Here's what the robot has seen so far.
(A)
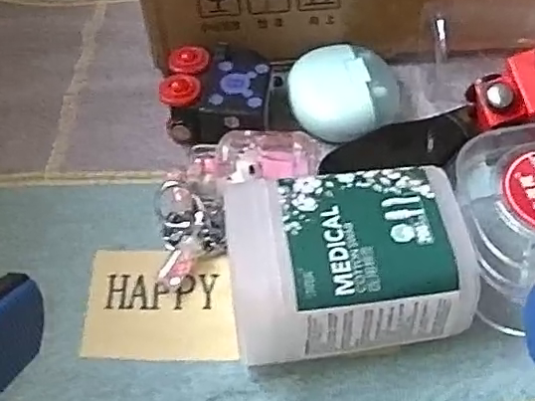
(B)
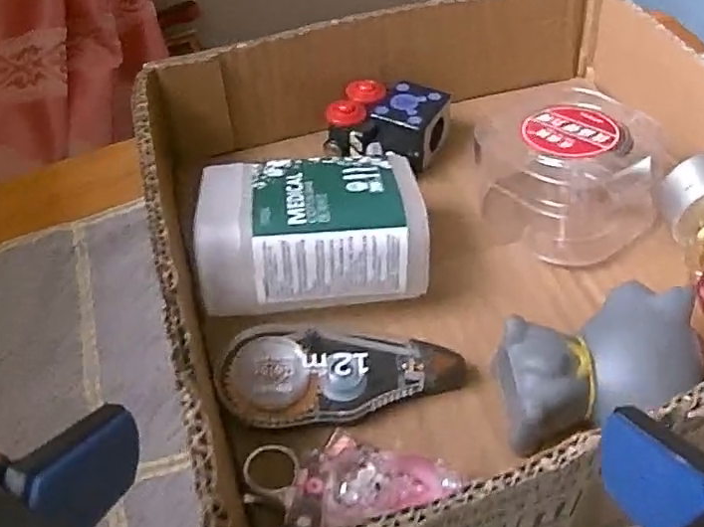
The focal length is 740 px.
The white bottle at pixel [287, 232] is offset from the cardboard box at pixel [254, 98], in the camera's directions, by 28 mm to the right, 67 mm down and 104 mm back.
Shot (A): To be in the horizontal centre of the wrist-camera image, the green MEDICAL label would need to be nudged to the left.
